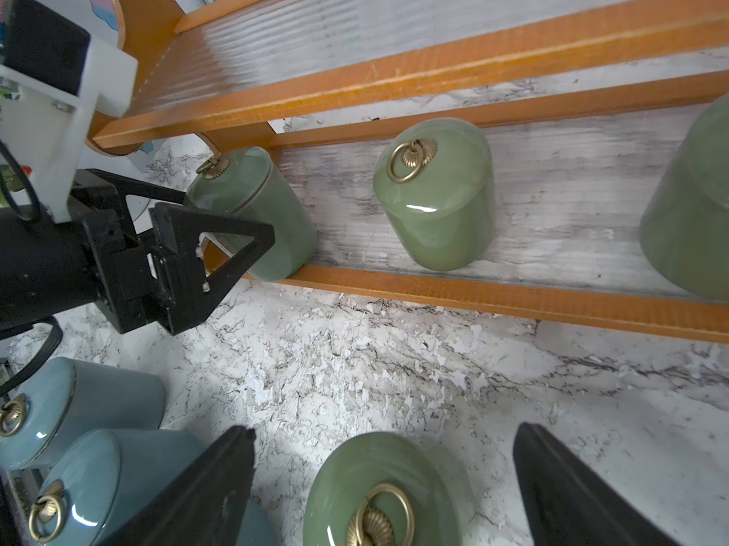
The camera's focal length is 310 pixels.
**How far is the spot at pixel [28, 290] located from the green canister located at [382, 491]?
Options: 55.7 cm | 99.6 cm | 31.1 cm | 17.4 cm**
17.4 cm

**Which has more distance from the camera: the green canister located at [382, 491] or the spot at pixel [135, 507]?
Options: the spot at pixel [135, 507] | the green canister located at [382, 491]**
the spot at pixel [135, 507]

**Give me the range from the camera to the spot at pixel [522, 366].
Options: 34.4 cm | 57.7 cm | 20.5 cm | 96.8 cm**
20.5 cm

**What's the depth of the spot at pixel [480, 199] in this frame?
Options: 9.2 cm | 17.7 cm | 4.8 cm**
17.7 cm

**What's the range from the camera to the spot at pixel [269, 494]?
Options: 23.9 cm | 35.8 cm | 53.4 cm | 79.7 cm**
23.9 cm

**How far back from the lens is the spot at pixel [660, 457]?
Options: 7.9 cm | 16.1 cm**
16.1 cm

